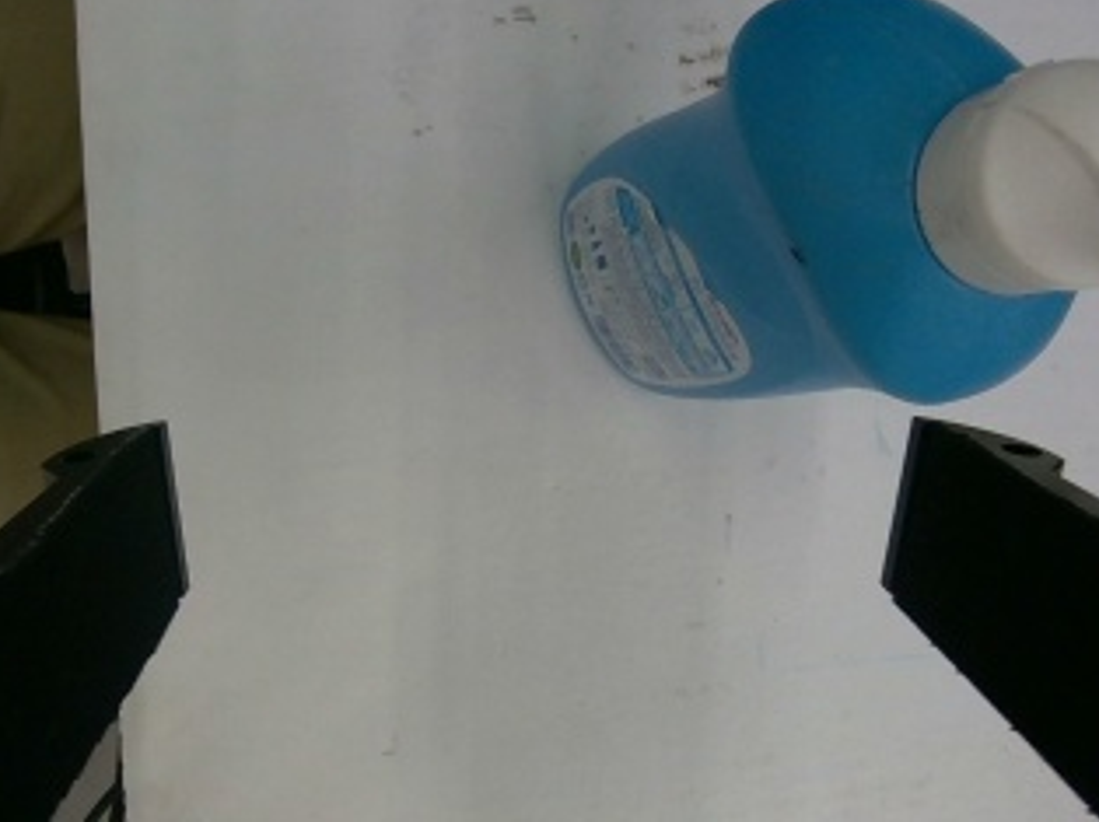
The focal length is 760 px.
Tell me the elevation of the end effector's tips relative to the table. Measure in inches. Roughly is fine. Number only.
7
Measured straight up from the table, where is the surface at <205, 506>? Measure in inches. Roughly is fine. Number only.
0
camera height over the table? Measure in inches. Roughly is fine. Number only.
11
